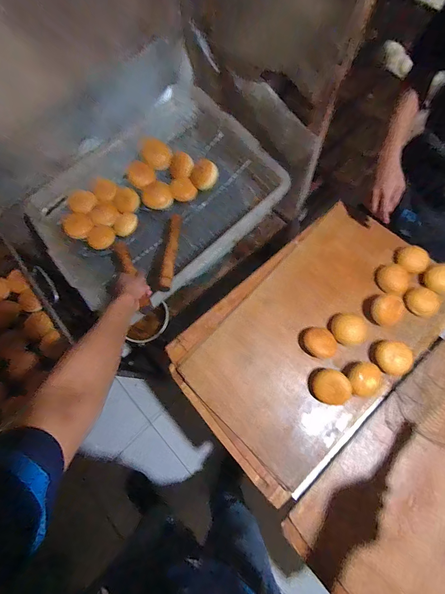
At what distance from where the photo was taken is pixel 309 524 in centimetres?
64.6

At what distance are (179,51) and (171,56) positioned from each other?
3.2 cm

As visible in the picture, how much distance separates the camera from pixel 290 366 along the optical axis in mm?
743

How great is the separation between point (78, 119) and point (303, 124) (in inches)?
28.11

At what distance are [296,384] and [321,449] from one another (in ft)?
0.519

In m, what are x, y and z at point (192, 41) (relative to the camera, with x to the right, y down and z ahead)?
(-0.095, -0.815, 0.906)

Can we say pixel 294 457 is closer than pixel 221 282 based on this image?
Yes

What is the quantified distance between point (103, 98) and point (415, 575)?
4.902ft

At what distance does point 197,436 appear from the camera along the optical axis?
4.638 feet

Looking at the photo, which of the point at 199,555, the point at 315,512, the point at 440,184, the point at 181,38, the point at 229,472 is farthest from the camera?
the point at 229,472

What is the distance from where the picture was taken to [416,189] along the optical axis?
0.801 meters

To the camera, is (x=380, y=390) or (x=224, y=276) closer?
(x=380, y=390)

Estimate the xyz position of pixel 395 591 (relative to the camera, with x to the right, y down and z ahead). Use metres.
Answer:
(0.370, 0.629, 0.606)

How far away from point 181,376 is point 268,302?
0.316 meters

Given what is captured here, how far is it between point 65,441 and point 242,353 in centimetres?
48.4

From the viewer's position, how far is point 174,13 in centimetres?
83.8

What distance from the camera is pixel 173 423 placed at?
144.5 centimetres

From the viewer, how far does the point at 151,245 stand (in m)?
0.888

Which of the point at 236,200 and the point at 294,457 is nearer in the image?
the point at 294,457

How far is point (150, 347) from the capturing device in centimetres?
149.3

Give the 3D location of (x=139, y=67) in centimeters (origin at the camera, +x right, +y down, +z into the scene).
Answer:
(-25.6, -71.0, 88.0)

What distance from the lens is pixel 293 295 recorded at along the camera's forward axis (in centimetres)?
81.0

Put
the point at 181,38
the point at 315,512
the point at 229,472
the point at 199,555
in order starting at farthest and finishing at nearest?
the point at 229,472 → the point at 181,38 → the point at 315,512 → the point at 199,555
